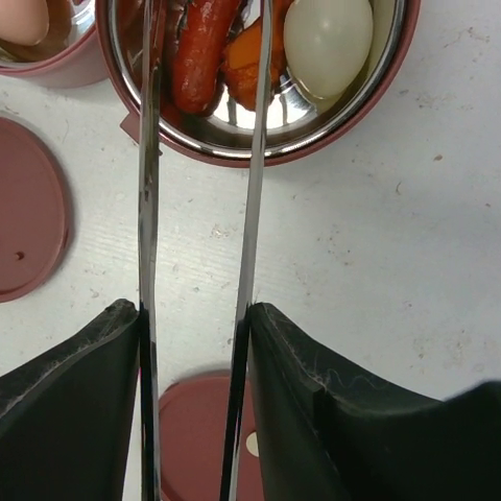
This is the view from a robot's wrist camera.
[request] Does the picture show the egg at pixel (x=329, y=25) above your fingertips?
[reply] Yes.
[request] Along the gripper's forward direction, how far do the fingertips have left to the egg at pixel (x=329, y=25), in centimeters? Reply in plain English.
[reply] Ignoring sideways offset, the egg at pixel (x=329, y=25) is ahead of the fingertips along the tool axis by 16 cm.
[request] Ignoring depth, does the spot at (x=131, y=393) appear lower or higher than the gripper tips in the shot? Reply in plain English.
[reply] The spot at (x=131, y=393) is lower in the shot.
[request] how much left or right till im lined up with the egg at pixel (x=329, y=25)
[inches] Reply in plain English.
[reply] The arm's lateral step to align the jaws with the egg at pixel (x=329, y=25) is 3 in to the right.
